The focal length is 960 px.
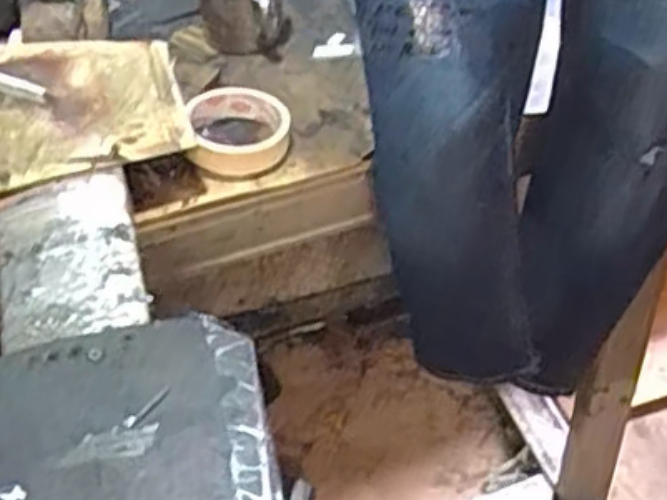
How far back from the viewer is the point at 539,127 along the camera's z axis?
32.86 inches

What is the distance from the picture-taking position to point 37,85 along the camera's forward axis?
79.6cm

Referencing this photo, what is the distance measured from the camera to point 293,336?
1.685 m

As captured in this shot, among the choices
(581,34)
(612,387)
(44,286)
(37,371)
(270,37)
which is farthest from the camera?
(612,387)

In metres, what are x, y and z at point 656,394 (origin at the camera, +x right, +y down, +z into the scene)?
(0.543, 0.243, 1.617)

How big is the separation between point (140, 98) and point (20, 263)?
18.6cm

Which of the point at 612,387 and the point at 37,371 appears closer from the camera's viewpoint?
the point at 37,371

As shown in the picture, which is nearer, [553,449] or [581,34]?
[581,34]

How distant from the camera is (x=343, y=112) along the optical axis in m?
0.855

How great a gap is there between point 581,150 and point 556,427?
31.45 inches

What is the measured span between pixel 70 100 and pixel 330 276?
3.023 feet

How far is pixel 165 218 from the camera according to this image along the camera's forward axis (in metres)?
0.781

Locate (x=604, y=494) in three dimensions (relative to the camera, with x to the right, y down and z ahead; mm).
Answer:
(419, 377, 1492)

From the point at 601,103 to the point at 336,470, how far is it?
922 millimetres

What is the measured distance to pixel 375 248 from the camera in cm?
165.4

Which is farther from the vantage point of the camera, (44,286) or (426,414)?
(426,414)

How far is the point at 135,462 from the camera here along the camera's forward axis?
560mm

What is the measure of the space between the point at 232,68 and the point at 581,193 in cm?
35.2

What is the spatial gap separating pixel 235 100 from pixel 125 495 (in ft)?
1.302

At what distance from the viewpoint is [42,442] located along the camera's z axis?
1.867ft

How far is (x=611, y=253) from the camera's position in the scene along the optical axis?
2.956 feet

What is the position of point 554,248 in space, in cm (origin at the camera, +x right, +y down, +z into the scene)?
(21.3, -0.2, 92.0)

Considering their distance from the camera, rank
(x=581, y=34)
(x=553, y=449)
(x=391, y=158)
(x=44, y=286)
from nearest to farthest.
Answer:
(x=44, y=286)
(x=581, y=34)
(x=391, y=158)
(x=553, y=449)
